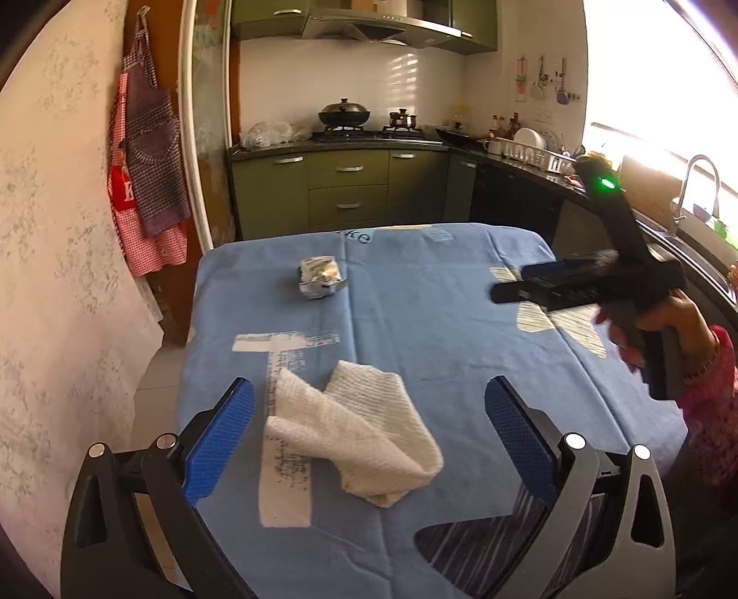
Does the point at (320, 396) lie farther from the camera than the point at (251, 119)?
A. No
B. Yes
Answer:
A
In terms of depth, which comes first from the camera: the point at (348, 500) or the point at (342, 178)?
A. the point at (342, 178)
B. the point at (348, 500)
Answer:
B
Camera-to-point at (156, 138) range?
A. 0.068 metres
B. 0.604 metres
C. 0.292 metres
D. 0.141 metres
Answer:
B
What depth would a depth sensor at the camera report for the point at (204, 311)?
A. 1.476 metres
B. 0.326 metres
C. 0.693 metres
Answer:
B
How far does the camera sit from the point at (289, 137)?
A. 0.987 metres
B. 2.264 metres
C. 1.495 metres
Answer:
C
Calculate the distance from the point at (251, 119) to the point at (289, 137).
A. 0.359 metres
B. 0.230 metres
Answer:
A
